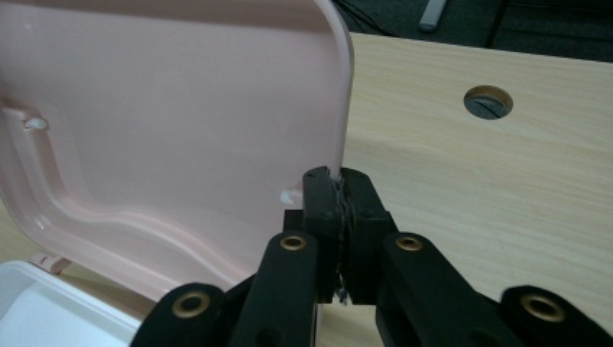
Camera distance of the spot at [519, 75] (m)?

~0.353 m

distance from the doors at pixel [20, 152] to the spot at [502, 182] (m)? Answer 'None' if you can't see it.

None

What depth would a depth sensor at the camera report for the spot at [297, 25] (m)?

~0.114 m

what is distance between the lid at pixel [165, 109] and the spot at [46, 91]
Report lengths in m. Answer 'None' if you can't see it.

~0.086 m

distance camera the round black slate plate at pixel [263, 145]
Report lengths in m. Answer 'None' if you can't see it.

None

